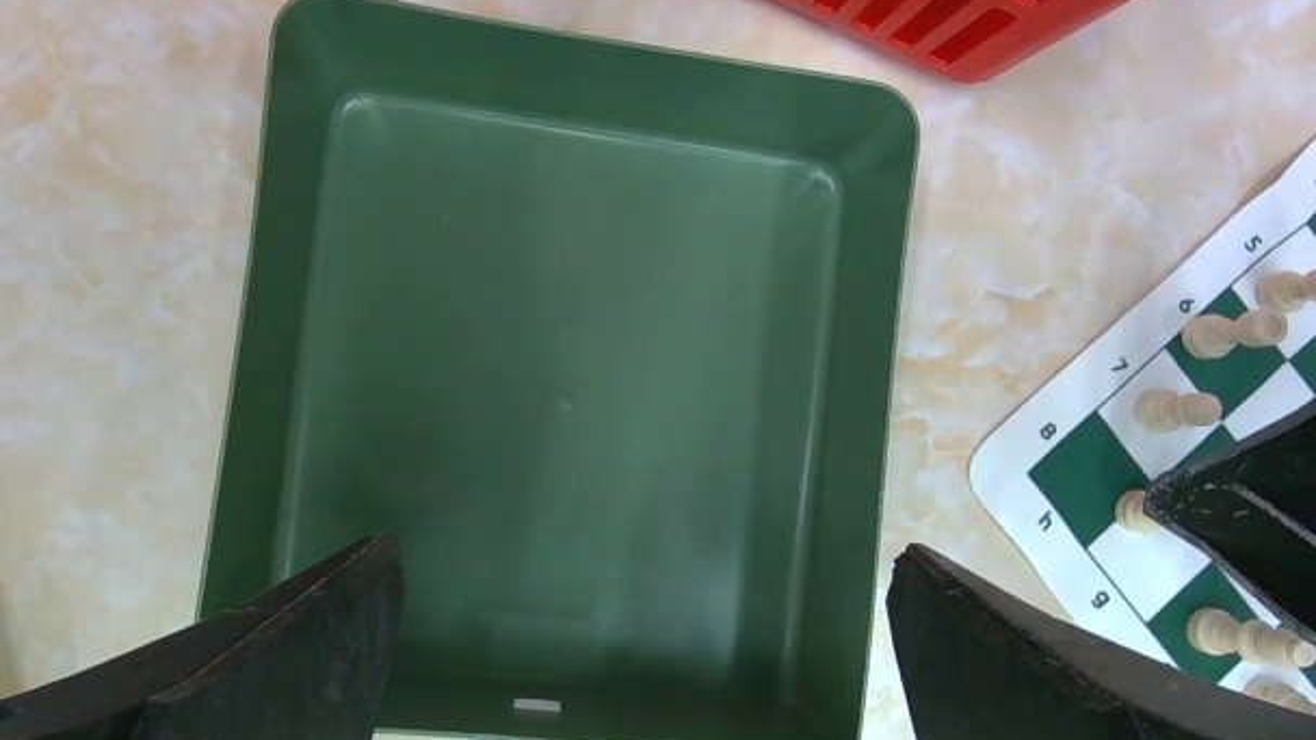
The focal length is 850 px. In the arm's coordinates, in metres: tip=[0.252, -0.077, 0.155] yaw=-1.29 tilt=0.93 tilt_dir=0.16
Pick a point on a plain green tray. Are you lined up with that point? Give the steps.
Plain green tray: at (568, 332)
Spot straight below the gripper: (581, 534)
Error right in the image ≈ -0.004 m
Error up in the image ≈ 0.070 m
Image right, in the arm's axes = (cos(yaw), sin(yaw)) = (cos(-1.29), sin(-1.29)) = (0.277, -0.961)
Image up, in the arm's axes = (-sin(yaw), cos(yaw)) = (0.961, 0.277)
Move = error right * image right + error up * image up = -0.004 * (0.277, -0.961) + 0.070 * (0.961, 0.277) = (0.066, 0.023) m
Goal = tip + move = (0.252, -0.077) + (0.066, 0.023) = (0.318, -0.054) m
Length of the move = sqrt(0.066^2 + 0.023^2) = 0.070 m
Lined up (within 0.02 m)? 0.070 >= 0.02, so no
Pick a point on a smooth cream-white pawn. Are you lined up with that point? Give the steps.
Smooth cream-white pawn: at (1284, 293)
Spot straight below the gripper: (581, 534)
Error right in the image ≈ 0.261 m
Error up in the image ≈ 0.087 m
Image right, in the arm's axes = (cos(yaw), sin(yaw)) = (cos(-1.29), sin(-1.29)) = (0.277, -0.961)
Image up, in the arm's axes = (-sin(yaw), cos(yaw)) = (0.961, 0.277)
Move = error right * image right + error up * image up = 0.261 * (0.277, -0.961) + 0.087 * (0.961, 0.277) = (0.156, -0.227) m
Goal = tip + move = (0.252, -0.077) + (0.156, -0.227) = (0.408, -0.304) m
Length of the move = sqrt(0.156^2 + (-0.227)^2) = 0.275 m
Lined up (within 0.02 m)? 0.275 >= 0.02, so no
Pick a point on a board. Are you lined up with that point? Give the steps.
Board: at (1053, 468)
Spot straight below the gripper: (581, 534)
Error right in the image ≈ 0.173 m
Error up in the image ≈ 0.023 m
Image right, in the arm's axes = (cos(yaw), sin(yaw)) = (cos(-1.29), sin(-1.29)) = (0.277, -0.961)
Image up, in the arm's axes = (-sin(yaw), cos(yaw)) = (0.961, 0.277)
Move = error right * image right + error up * image up = 0.173 * (0.277, -0.961) + 0.023 * (0.961, 0.277) = (0.070, -0.160) m
Goal = tip + move = (0.252, -0.077) + (0.070, -0.160) = (0.322, -0.237) m
Length of the move = sqrt(0.070^2 + (-0.160)^2) = 0.175 m
Lined up (within 0.02 m)? 0.175 >= 0.02, so no
